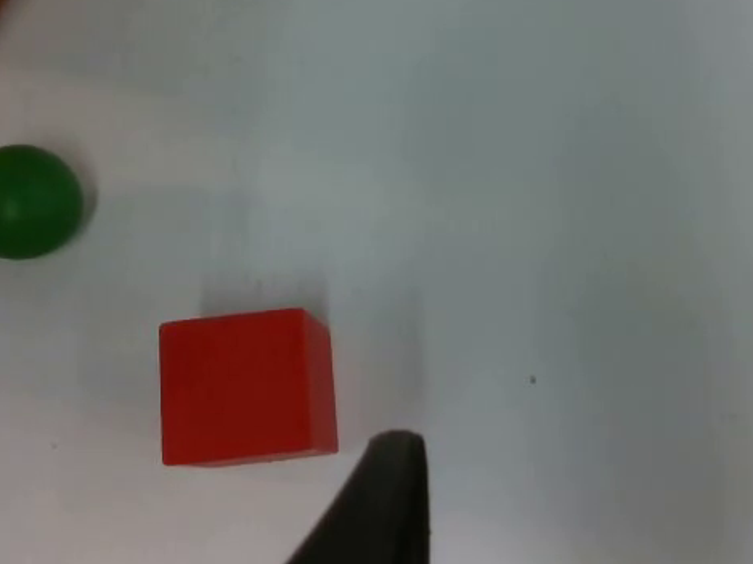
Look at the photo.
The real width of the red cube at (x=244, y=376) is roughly 0.064 metres.
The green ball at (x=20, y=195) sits 0.364 metres from the camera.
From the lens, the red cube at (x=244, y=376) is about 0.329 metres away.
